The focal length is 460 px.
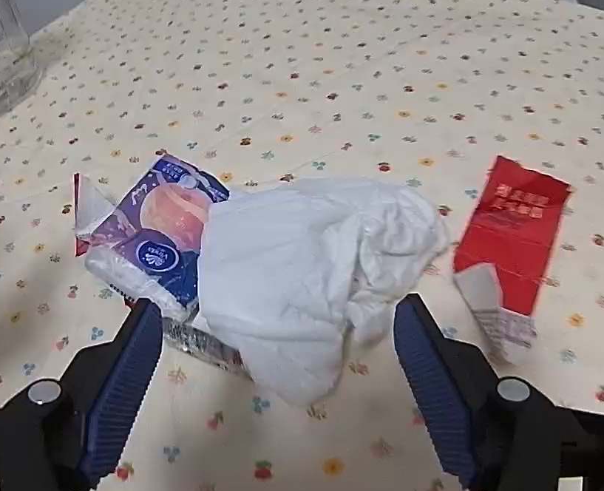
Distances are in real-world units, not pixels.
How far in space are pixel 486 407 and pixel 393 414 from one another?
9.7cm

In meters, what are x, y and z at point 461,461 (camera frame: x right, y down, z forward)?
(0.029, 0.040, 0.073)

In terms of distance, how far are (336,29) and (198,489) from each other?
14.73 inches

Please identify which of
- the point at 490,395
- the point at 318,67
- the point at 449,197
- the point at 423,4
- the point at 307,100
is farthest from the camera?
the point at 423,4

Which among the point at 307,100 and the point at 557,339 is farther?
the point at 307,100

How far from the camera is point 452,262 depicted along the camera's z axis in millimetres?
212

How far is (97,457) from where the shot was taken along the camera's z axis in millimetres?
69

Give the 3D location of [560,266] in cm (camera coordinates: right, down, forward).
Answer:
(12.9, 1.4, 20.2)

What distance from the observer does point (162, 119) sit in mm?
313

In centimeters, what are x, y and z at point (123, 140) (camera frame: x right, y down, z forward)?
(-12.7, -7.3, 29.9)

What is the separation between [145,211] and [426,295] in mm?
137

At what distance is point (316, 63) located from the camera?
34.3 centimetres

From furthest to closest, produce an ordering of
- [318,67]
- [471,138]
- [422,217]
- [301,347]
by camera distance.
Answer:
1. [318,67]
2. [471,138]
3. [422,217]
4. [301,347]

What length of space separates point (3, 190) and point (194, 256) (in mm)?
189

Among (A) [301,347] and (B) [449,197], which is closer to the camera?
(A) [301,347]

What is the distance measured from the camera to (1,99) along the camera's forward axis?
0.35m

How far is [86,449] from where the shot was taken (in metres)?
0.07

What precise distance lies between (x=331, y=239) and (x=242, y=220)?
0.04 metres

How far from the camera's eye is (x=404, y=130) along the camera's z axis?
0.28 metres

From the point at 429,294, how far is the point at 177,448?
0.418ft

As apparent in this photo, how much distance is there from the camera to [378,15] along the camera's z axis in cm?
39.4

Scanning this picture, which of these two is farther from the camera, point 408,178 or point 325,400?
point 408,178

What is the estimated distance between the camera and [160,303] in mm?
196
